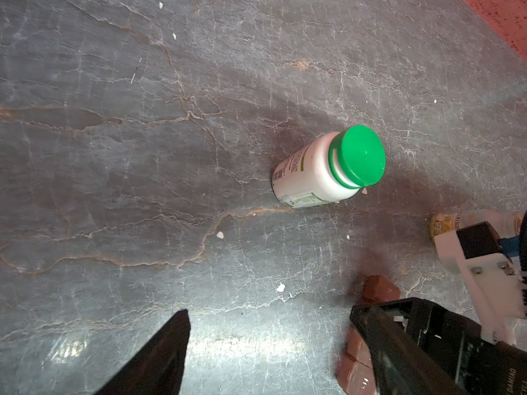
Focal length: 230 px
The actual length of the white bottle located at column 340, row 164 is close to 4.2 inches.
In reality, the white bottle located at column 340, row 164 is 1.9 inches wide.
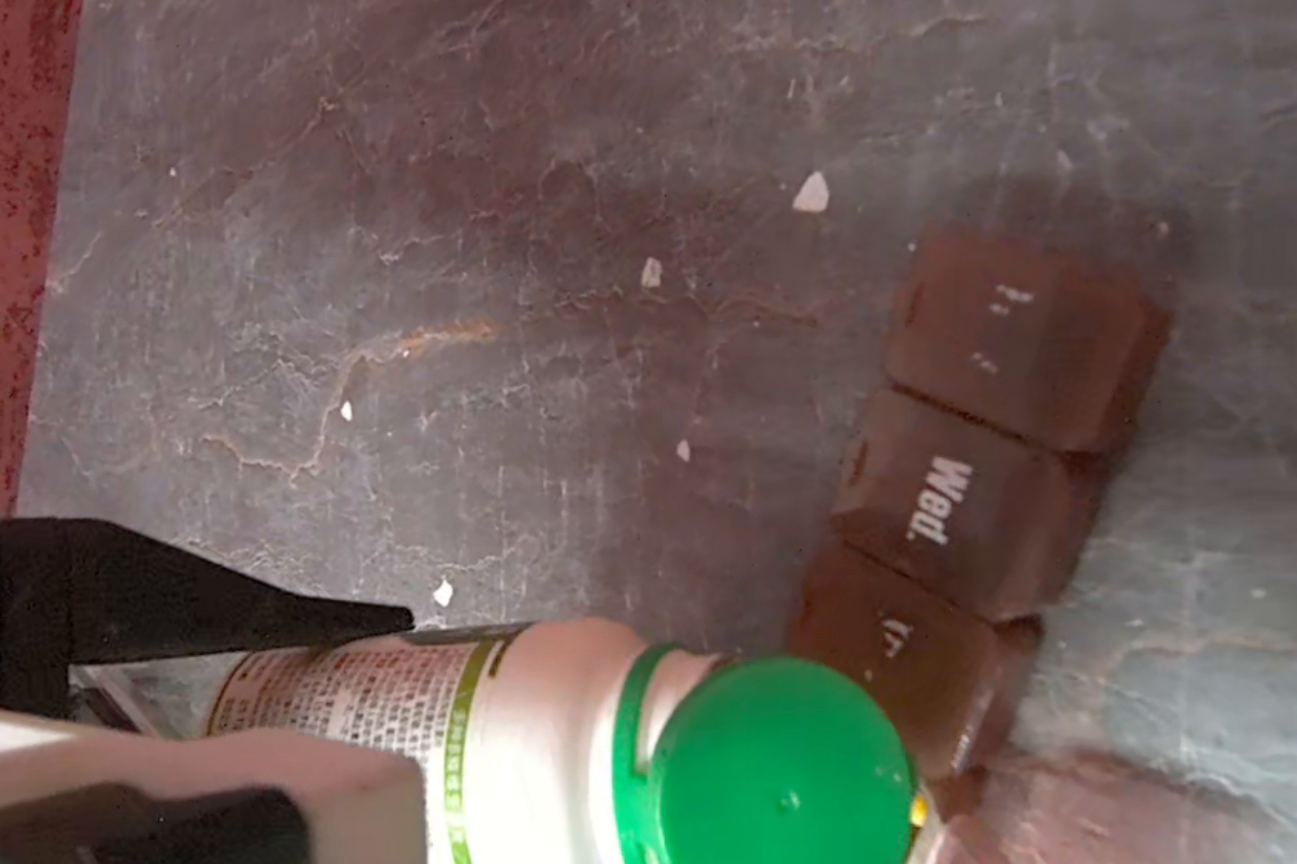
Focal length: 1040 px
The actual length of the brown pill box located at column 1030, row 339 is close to 1.7 inches.
